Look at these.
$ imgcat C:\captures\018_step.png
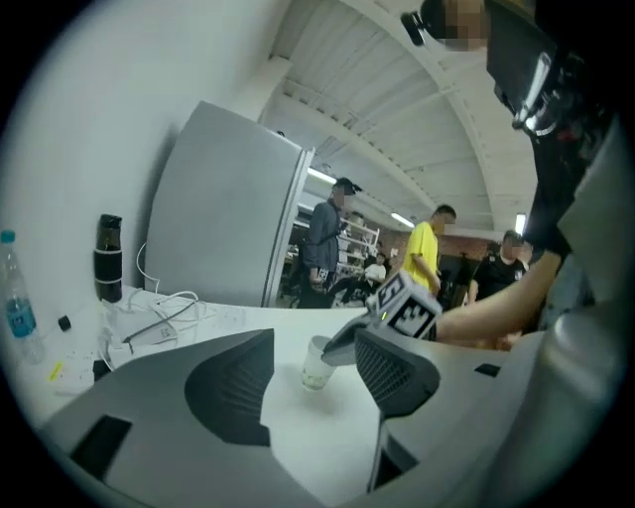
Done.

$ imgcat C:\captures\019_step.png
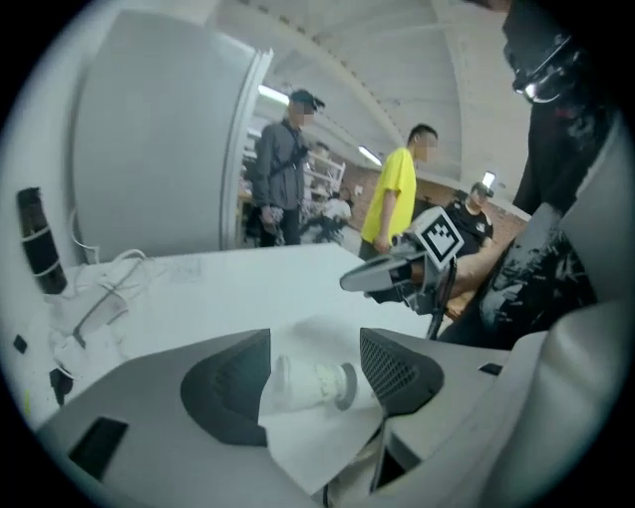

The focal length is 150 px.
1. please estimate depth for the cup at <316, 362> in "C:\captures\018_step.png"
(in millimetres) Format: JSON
{"answer_mm": 245}
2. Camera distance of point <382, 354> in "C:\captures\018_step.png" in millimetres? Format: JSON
{"answer_mm": 66}
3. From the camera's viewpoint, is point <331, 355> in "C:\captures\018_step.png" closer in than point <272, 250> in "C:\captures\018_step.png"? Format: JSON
{"answer": true}
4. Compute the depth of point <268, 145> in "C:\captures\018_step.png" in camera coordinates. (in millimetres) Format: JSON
{"answer_mm": 519}
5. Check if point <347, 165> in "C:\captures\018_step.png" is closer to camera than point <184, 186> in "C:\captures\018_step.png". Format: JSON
{"answer": false}
